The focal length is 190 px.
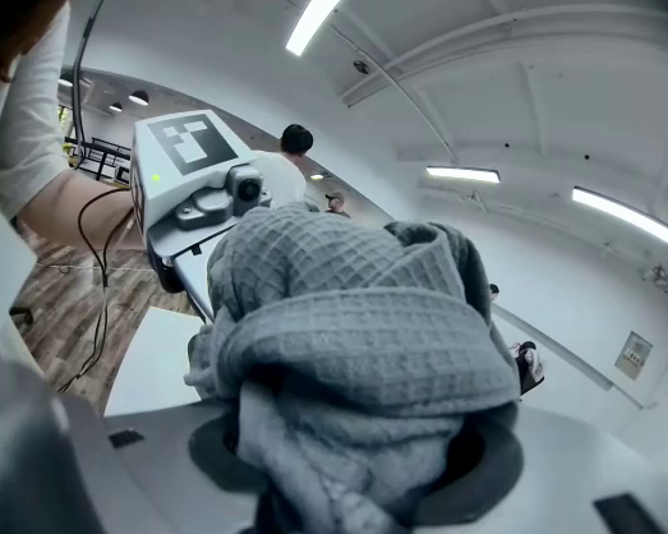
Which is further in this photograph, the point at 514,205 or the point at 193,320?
the point at 514,205

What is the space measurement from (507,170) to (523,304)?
2.191m

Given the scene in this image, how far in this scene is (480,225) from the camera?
329.6cm

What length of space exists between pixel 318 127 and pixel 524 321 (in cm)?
494.1

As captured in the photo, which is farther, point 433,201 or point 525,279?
point 433,201

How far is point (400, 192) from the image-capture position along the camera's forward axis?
4.330 m

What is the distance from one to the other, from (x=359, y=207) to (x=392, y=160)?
141.9 centimetres

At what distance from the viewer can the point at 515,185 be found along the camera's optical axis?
2.321 meters

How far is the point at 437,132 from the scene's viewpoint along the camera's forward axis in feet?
7.466

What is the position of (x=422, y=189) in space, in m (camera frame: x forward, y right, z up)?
(4.323, 2.116, 1.937)

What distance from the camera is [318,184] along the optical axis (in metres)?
6.972

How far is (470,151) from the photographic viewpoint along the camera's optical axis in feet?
8.205

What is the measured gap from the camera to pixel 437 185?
3924mm

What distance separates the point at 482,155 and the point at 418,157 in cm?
133.4

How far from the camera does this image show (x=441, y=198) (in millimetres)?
4235

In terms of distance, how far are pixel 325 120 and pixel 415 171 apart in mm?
2421

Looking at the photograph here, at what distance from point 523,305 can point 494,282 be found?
2.149ft

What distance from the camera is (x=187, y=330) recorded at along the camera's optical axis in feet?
1.568

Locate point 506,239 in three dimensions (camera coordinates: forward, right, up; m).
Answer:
(2.812, 3.182, 0.599)

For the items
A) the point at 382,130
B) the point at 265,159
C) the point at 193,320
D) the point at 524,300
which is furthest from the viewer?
the point at 382,130

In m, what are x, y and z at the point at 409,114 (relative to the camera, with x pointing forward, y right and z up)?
(2.689, 1.199, 2.606)

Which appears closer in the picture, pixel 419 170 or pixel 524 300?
pixel 524 300

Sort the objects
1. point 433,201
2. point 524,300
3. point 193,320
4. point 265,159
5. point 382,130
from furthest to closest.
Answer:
point 433,201 → point 382,130 → point 524,300 → point 265,159 → point 193,320
